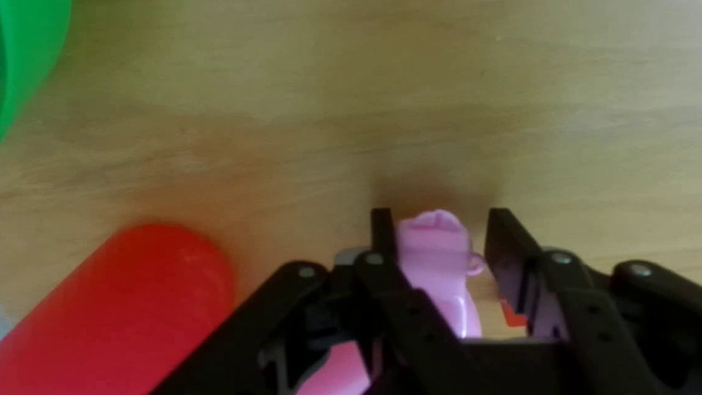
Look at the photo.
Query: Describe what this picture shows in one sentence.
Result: A black gripper is positioned around a small pink plastic object over a light wooden surface, with a rounded red object and part of a green object nearby.
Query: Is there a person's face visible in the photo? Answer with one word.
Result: No
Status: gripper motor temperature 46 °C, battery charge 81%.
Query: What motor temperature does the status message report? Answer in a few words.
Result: 46 °C
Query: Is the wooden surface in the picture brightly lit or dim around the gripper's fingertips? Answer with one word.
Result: Dim
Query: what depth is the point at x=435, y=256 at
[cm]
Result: around 15.3 centimetres
